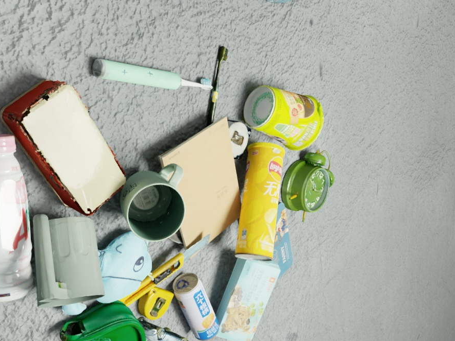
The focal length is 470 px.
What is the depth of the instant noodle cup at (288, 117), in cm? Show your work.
Edges: (249, 94), (319, 133)
Physical size across the view ≈ 15.1 cm
Apparent size = √((319 - 249)² + (133 - 94)²) = 80 px
Depth = focal length · physical size / apparent size = 470 · 15.1 / 80 = 88.7 cm
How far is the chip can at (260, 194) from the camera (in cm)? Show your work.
Edges: (266, 142), (253, 259)
Physical size across the view ≈ 21.9 cm
Apparent size = √((266 - 253)² + (259 - 142)²) = 118 px
Depth = focal length · physical size / apparent size = 470 · 21.9 / 118 = 87.2 cm
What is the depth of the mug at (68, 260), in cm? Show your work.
Edges: (68, 217), (68, 304)
Physical size across the view ≈ 11.0 cm
Apparent size = 304 - 217 = 87 px
Depth = focal length · physical size / apparent size = 470 · 11.0 / 87 = 59.4 cm
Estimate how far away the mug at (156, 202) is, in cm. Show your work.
Edges: (152, 171), (152, 241)
Physical size across the view ≈ 10.2 cm
Apparent size = 241 - 171 = 70 px
Depth = focal length · physical size / apparent size = 470 · 10.2 / 70 = 68.5 cm
